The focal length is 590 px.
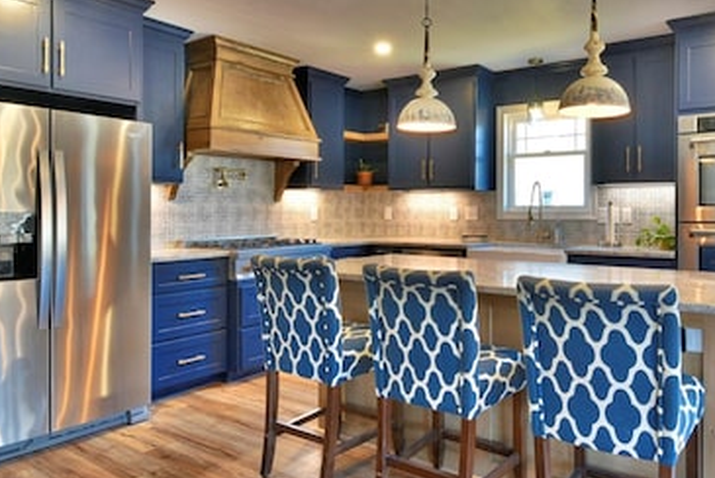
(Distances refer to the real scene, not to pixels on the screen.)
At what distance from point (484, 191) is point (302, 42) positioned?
6.96 feet

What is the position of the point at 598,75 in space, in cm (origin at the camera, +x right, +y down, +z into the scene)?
(109, -73, 251)

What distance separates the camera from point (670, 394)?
1.66 meters

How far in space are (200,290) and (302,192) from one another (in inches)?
77.0

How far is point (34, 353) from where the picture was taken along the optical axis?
326 centimetres

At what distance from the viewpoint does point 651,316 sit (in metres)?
1.64

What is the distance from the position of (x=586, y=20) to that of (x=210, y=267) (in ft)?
10.0

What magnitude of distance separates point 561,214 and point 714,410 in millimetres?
3034

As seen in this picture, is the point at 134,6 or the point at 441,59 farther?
the point at 441,59

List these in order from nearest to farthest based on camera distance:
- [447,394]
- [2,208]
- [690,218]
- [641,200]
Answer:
[447,394]
[2,208]
[690,218]
[641,200]

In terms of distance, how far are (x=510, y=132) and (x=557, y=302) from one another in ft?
12.0

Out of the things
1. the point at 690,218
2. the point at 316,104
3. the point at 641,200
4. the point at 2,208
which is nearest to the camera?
the point at 2,208

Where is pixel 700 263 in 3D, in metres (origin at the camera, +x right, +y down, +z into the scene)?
(2.28, 0.17, 3.66)

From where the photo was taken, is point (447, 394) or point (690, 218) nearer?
point (447, 394)

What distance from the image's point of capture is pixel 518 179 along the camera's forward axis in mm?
5203

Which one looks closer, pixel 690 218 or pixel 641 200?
pixel 690 218

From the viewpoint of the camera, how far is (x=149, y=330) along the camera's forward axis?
3.76 m

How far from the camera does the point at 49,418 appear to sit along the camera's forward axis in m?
3.33

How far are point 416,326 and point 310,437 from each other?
2.78 ft

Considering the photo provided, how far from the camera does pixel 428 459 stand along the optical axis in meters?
2.85

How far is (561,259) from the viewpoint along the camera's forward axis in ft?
14.1

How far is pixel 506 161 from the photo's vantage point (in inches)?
205

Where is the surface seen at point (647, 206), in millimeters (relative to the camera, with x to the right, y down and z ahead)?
(2384, -263, 4572)
